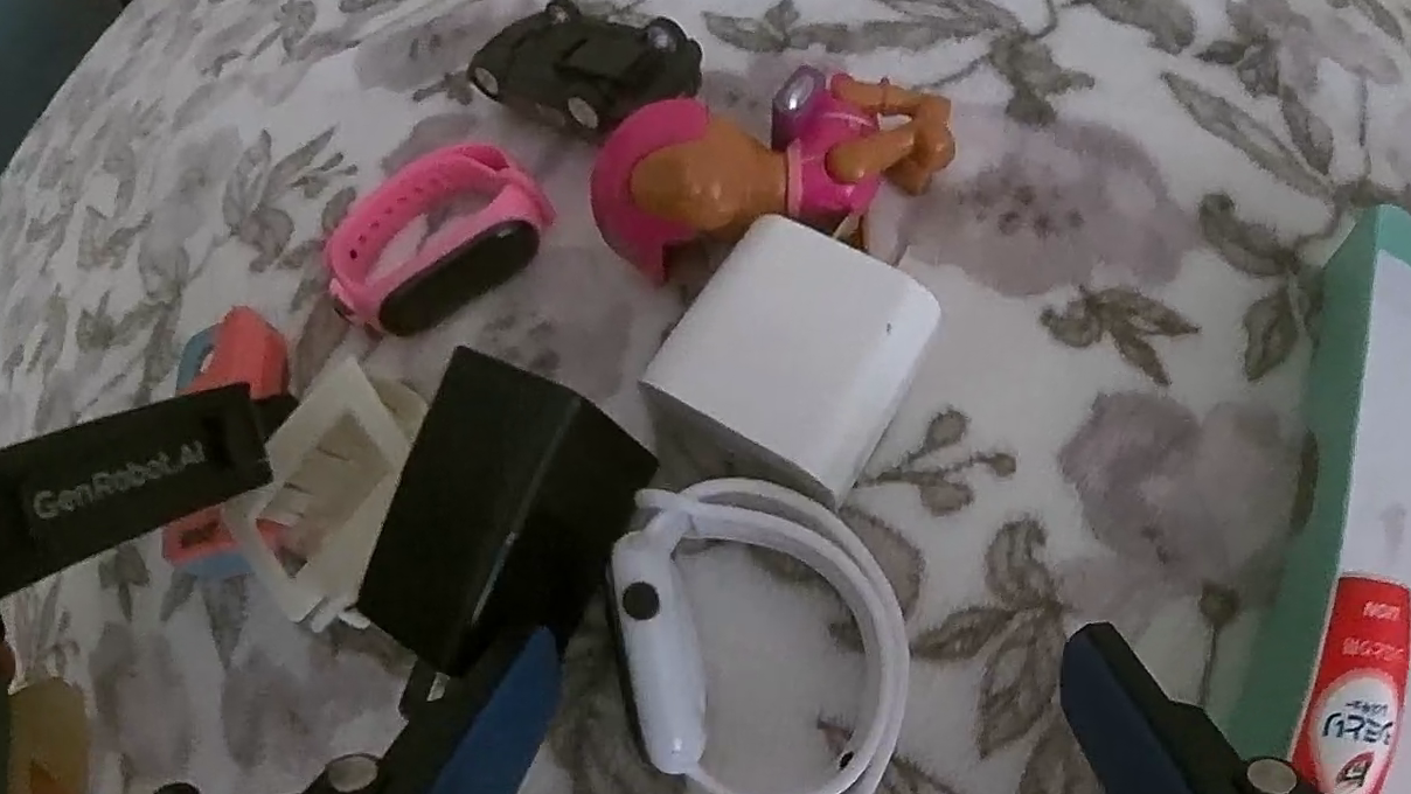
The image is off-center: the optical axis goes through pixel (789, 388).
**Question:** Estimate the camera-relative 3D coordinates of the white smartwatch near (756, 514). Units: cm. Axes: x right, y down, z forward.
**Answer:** (-0.8, 1.5, 12.3)

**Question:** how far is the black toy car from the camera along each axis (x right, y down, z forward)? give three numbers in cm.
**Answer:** (-5.5, -8.9, 15.9)

